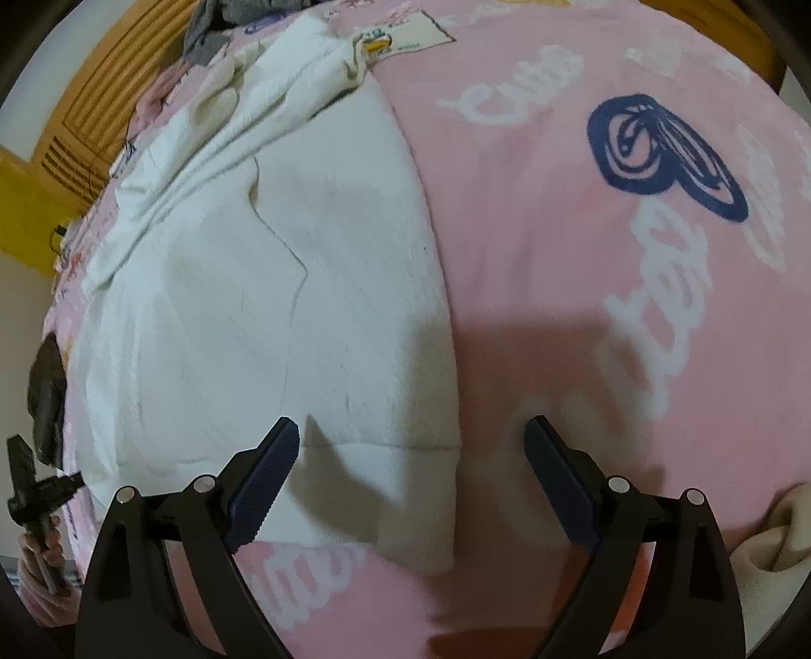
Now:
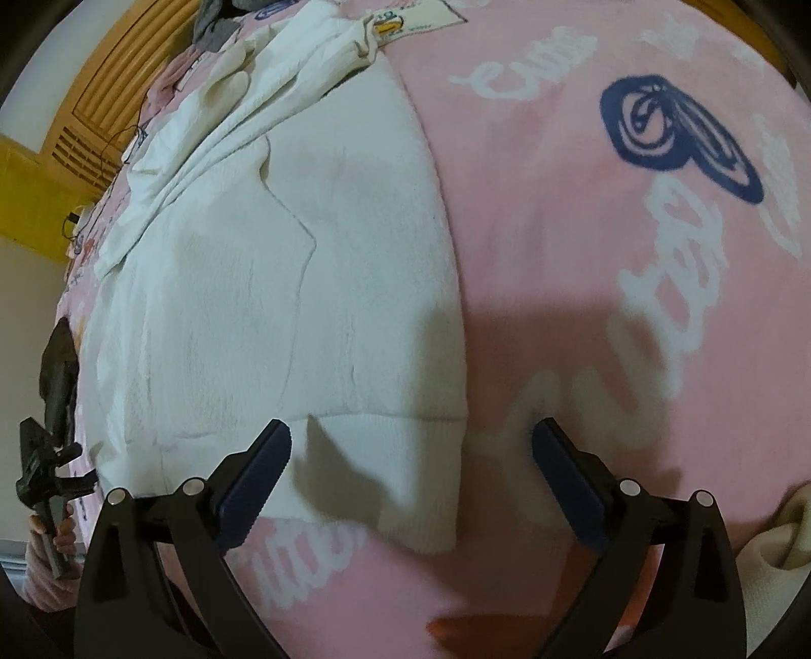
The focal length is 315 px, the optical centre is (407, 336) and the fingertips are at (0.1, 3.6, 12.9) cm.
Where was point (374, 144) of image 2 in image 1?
[364, 171]
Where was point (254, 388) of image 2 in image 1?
[248, 415]
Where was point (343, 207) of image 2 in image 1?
[333, 236]
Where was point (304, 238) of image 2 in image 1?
[295, 266]
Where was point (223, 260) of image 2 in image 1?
[214, 284]
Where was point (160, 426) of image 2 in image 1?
[152, 449]
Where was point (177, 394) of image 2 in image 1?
[169, 417]
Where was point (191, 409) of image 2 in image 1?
[184, 433]
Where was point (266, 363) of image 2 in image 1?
[260, 391]
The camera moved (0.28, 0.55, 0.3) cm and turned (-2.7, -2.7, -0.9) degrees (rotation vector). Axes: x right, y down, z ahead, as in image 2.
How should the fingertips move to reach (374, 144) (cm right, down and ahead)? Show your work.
Same point in image 1: (364, 171)
Lens distortion: too large to triangulate
Depth by eye ~ 14.0 cm
Right of the camera ~ -1.7 cm
Down from the camera ~ -9.9 cm
From the fingertips = (right, down, depth) - fingertips = (-1.7, -9.9, 14.0) - (0.1, 3.6, 12.9) = (-1.8, -13.5, 1.1) cm
Is that point where the fingertips would close? no
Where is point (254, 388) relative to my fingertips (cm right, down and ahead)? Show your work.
Same point in image 1: (248, 415)
Lens distortion: too large to triangulate
Depth by eye ~ 13.8 cm
Right of the camera ~ -7.4 cm
Down from the camera ~ 2.5 cm
From the fingertips = (right, down, depth) - fingertips = (-7.4, 2.5, 13.8) - (0.1, 3.6, 12.9) = (-7.5, -1.1, 0.9) cm
Is that point where the fingertips would close? no
